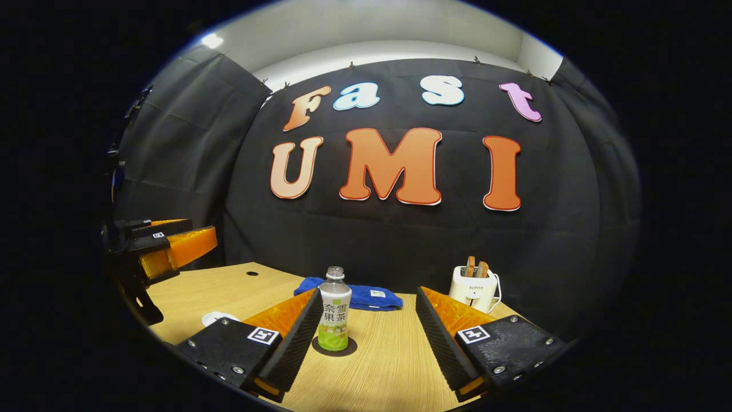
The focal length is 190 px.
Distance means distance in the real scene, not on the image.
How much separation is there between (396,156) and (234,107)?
106.5 cm

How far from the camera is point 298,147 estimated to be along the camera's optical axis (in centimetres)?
68.7

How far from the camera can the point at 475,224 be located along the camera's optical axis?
48.3 centimetres

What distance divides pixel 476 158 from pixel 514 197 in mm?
189

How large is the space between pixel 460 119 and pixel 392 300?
28.14 inches

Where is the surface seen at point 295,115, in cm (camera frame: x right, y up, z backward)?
(-35.5, 52.9, -73.4)

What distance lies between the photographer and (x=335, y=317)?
0.250 meters

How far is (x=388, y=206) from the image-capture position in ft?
1.857

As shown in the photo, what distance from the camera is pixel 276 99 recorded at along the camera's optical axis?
82.6 centimetres

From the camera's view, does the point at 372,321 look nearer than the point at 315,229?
Yes

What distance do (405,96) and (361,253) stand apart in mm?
705

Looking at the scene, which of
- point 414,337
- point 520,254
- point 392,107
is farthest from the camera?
point 392,107

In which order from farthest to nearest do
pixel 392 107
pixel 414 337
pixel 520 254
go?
pixel 392 107
pixel 520 254
pixel 414 337

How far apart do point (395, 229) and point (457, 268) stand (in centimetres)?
23.5

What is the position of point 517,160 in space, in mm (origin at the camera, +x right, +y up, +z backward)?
(504, 192, -438)

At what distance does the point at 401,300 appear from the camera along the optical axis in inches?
18.70

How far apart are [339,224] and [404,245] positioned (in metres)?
0.227

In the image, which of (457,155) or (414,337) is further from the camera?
(457,155)

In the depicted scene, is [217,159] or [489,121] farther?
[217,159]

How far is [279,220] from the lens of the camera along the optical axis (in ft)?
2.221

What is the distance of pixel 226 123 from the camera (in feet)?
2.264

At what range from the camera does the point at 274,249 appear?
67.7 centimetres

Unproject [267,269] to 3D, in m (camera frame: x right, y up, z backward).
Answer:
(-0.427, -0.287, -0.661)
